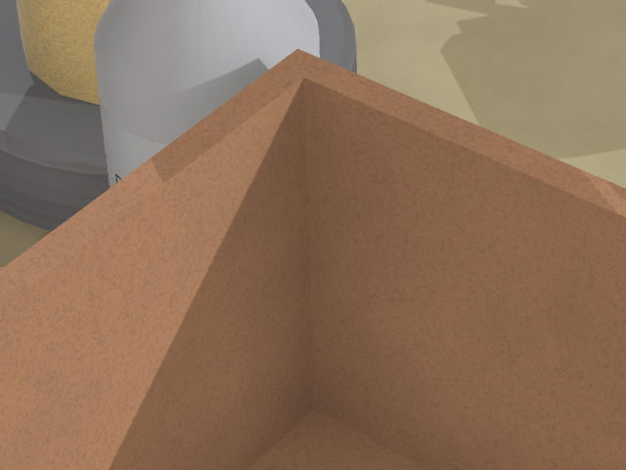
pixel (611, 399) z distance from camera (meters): 0.50
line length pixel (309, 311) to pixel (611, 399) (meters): 0.10
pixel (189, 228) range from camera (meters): 0.50
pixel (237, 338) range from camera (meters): 0.54
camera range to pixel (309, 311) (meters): 0.56
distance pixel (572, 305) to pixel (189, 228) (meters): 0.10
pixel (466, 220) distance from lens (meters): 0.50
